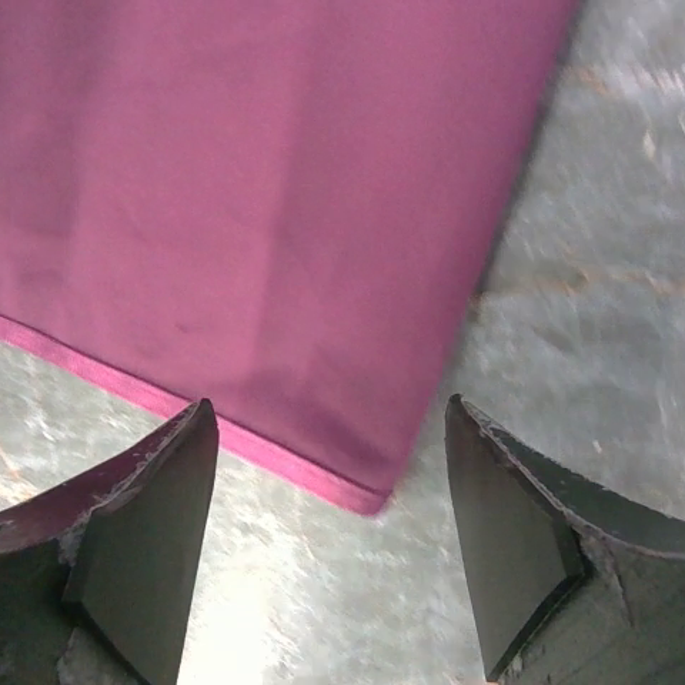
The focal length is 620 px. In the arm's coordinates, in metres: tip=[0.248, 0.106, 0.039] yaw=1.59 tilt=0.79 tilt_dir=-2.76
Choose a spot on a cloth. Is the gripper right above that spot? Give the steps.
Cloth: pixel (181, 186)
Going straight down, the gripper lands at: (367, 385)
Gap right in the image ≈ -0.059 m
Gap up in the image ≈ 0.058 m
Image right, in the arm's axes = (cos(yaw), sin(yaw)) = (cos(1.59), sin(1.59)) = (-0.019, 1.000)
Image up, in the arm's axes = (-sin(yaw), cos(yaw)) = (-1.000, -0.019)
Move = gap right × image right + gap up × image up = -0.059 × (-0.019, 1.000) + 0.058 × (-1.000, -0.019) = (-0.057, -0.060) m
Goal = tip + move = (0.248, 0.106) + (-0.057, -0.060) = (0.191, 0.046) m
Distance to move = √((-0.057)² + (-0.060)²) = 0.083 m
Lined up (within 0.02 m)? 0.083 ≥ 0.02, so no
